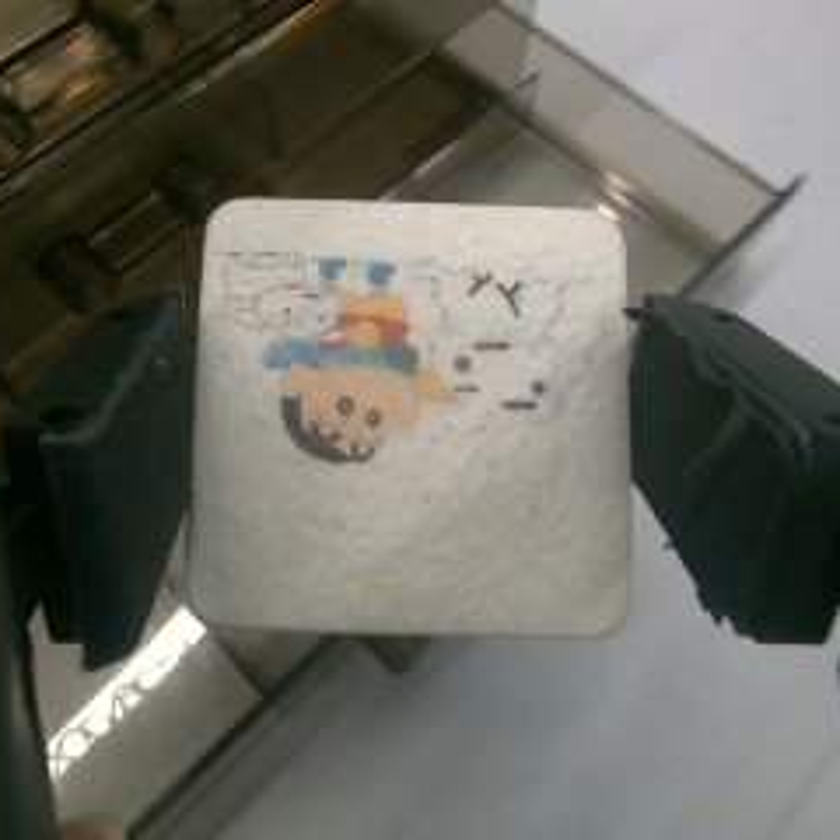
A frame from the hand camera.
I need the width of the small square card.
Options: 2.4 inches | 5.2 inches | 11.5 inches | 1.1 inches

2.4 inches

